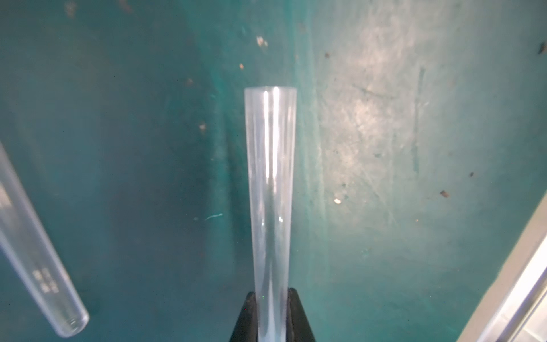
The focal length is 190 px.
What's the camera's distance to pixel <465, 18>, in cm? Leave out the unit. 7.1
How long would a straight line from pixel <473, 226> to pixel <146, 109> be, in cm? Leave out the unit. 16.5
Checking: how far is pixel <146, 109> from my camera right now, in cm? Leave out the unit. 8.3
Tell me how far into the scene pixel <465, 153> sits, measured from the camera. I need it in cm. Leave out the unit. 8.6
